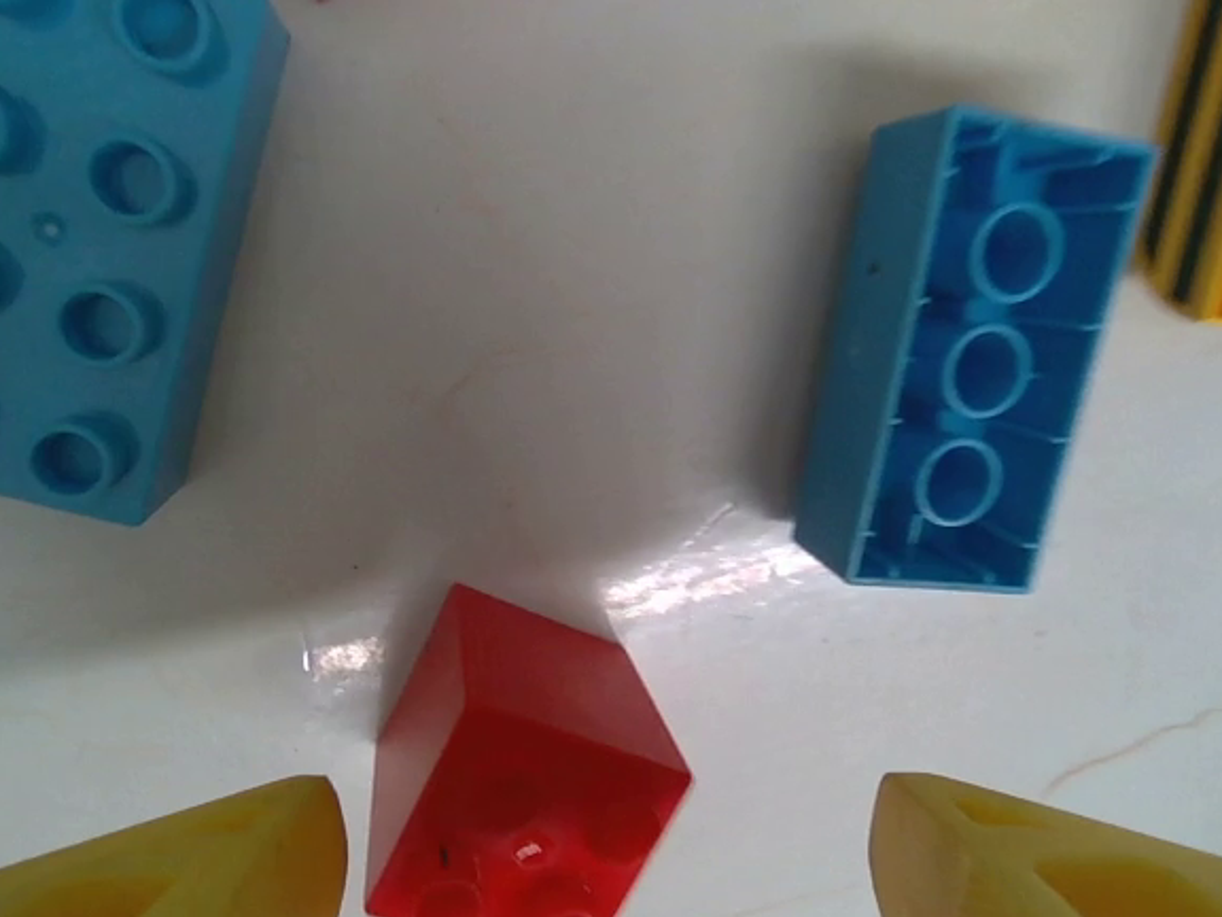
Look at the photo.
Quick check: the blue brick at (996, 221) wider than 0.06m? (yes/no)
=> No
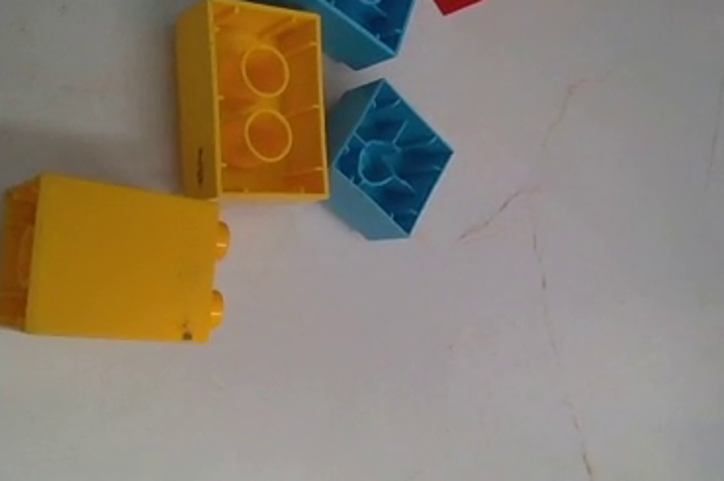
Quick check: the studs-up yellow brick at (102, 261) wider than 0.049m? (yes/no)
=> No
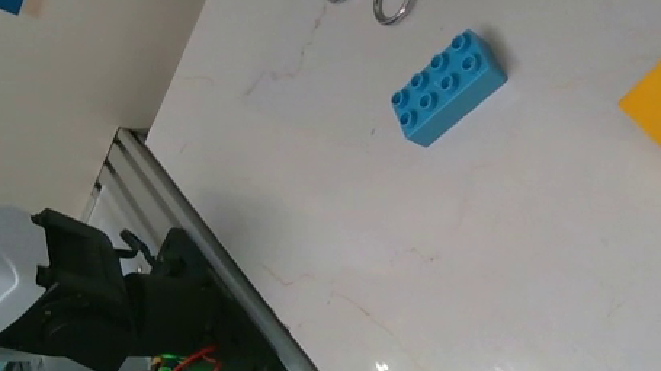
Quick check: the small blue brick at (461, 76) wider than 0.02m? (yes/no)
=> Yes
